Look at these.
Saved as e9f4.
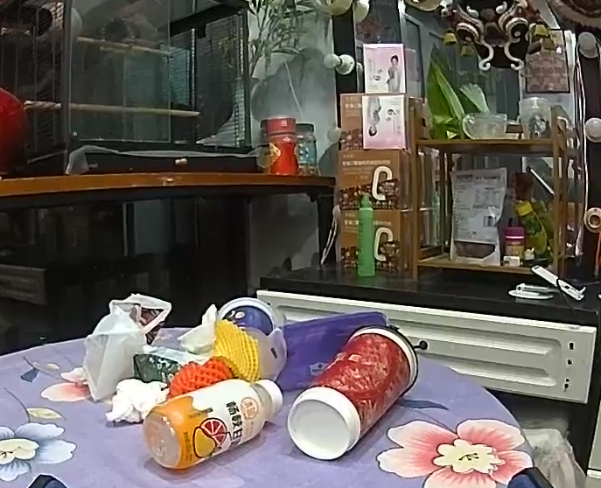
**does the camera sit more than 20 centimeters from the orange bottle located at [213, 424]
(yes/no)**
Yes

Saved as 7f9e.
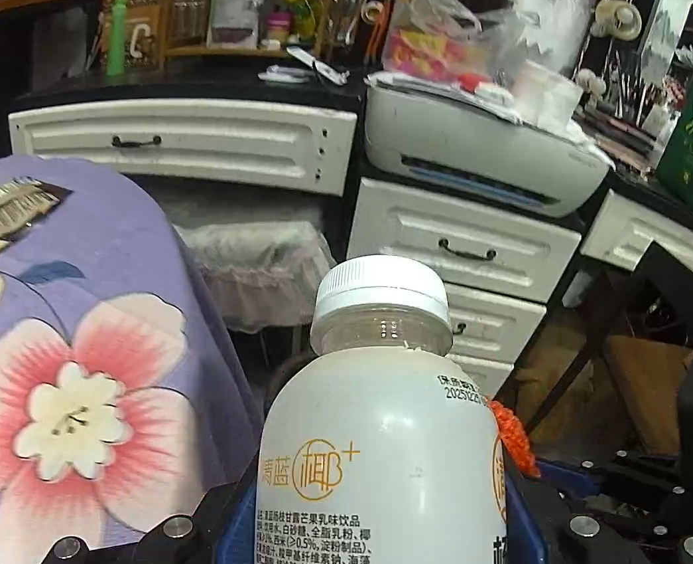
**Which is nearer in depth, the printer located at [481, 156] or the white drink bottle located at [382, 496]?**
The white drink bottle

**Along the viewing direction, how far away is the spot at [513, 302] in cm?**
Approximately 77.5 centimeters

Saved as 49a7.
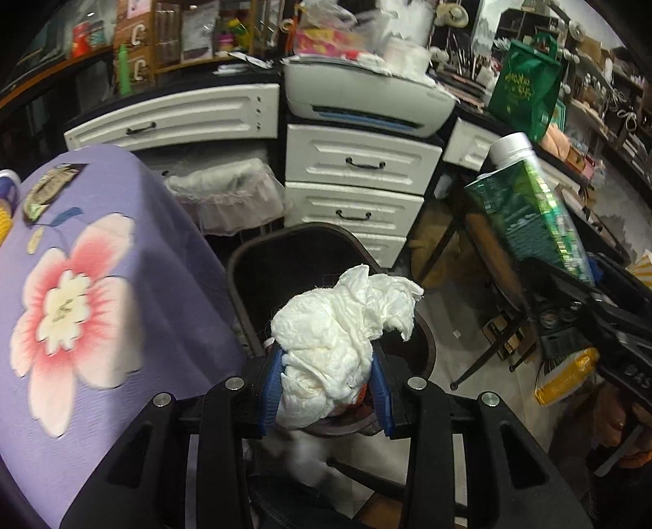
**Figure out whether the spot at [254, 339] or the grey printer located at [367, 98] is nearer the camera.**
The spot at [254, 339]

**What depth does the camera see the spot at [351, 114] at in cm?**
Approximately 50.2 centimeters

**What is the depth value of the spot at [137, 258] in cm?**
Approximately 12.9 centimeters

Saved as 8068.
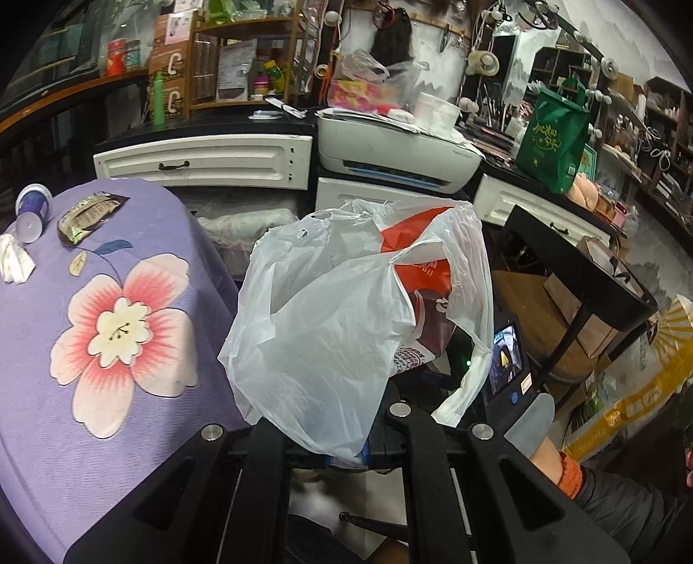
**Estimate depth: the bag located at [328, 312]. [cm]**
Approximately 8.1 centimeters

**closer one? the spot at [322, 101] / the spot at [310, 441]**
The spot at [310, 441]

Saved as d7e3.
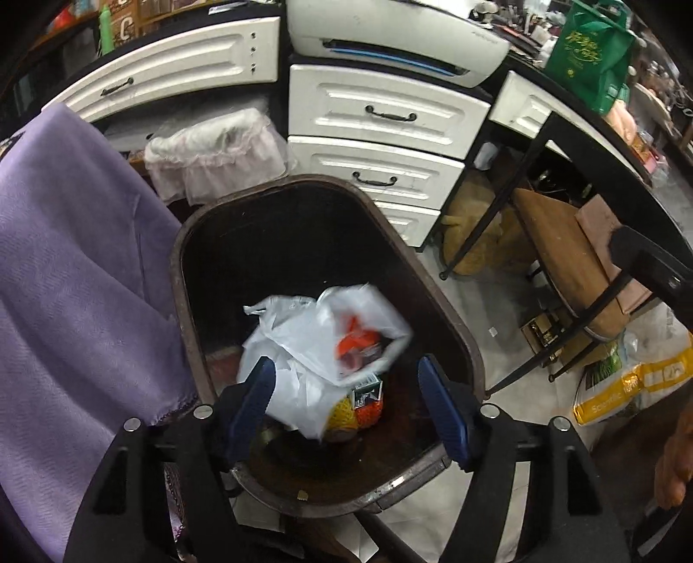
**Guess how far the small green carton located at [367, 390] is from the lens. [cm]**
Approximately 33.7 centimeters

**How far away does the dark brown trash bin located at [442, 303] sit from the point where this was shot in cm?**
Approximately 21.5 centimeters

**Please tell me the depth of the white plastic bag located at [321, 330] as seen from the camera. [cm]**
Approximately 33.5 centimeters

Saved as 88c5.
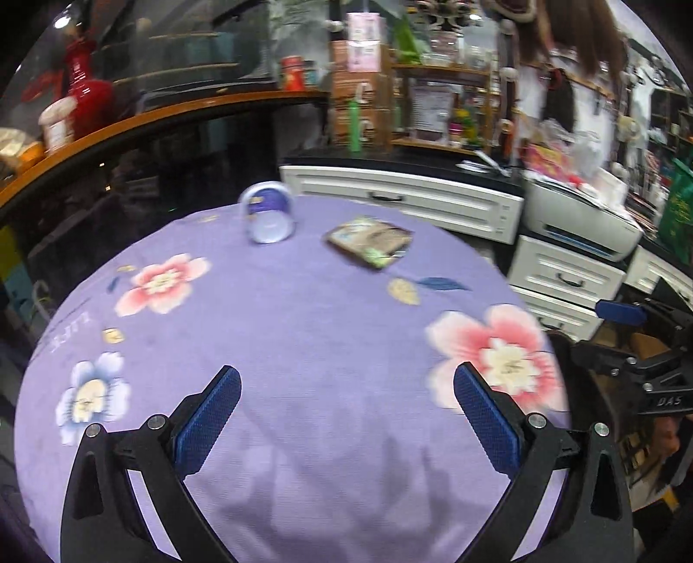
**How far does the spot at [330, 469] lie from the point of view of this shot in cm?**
Approximately 14.9 centimeters

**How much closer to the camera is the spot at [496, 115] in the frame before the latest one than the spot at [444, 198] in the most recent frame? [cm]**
24.1 centimeters

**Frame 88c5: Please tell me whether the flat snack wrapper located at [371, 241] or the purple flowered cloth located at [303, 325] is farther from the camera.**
The flat snack wrapper

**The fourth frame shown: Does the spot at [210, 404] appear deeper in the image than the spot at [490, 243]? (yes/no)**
No

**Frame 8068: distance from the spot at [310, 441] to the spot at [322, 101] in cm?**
Approximately 95.9 centimeters

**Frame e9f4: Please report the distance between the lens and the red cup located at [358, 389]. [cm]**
Approximately 46.1 centimeters

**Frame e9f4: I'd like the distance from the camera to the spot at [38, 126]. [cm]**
Approximately 105.8 centimeters

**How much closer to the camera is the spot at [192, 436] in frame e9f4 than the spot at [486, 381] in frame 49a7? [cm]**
38.2 centimeters

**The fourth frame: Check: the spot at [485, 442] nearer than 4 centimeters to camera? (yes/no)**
No

